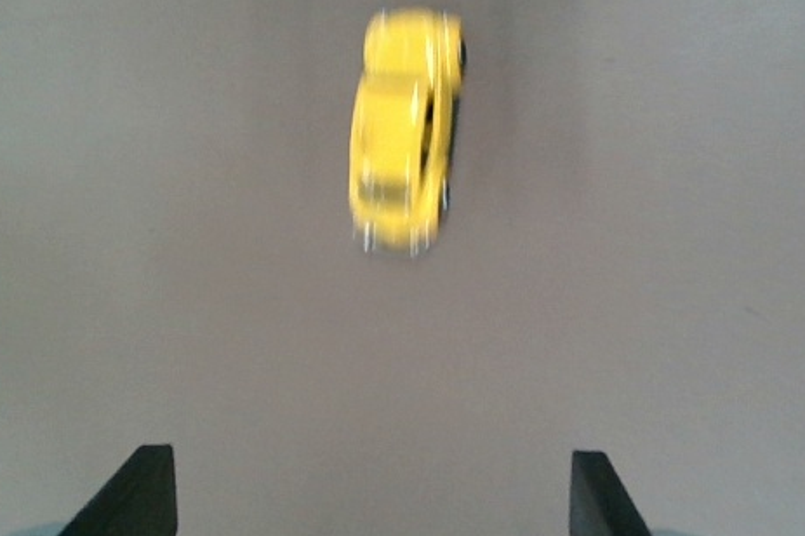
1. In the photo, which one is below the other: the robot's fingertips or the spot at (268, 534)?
the spot at (268, 534)
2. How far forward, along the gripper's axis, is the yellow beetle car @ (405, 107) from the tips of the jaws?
0.140 m
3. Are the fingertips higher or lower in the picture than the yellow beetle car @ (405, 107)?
lower
